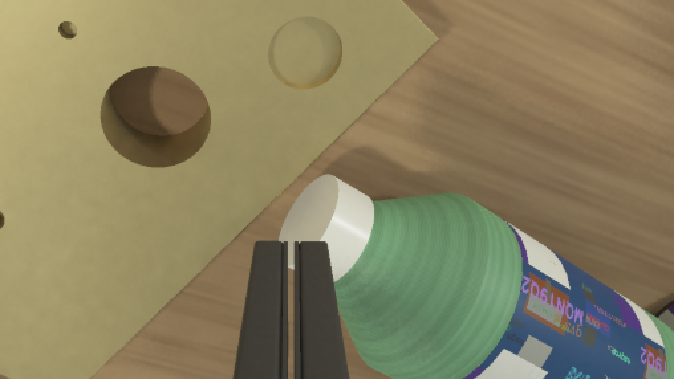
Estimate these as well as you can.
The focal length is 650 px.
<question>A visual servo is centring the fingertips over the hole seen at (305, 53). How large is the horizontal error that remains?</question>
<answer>0.8 inches</answer>
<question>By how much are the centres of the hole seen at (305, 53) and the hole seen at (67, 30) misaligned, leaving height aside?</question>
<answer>2.5 inches</answer>
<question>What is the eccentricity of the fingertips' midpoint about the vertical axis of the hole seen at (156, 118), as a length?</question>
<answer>1.1 inches</answer>
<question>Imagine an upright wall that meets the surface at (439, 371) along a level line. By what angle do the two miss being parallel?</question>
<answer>72°</answer>
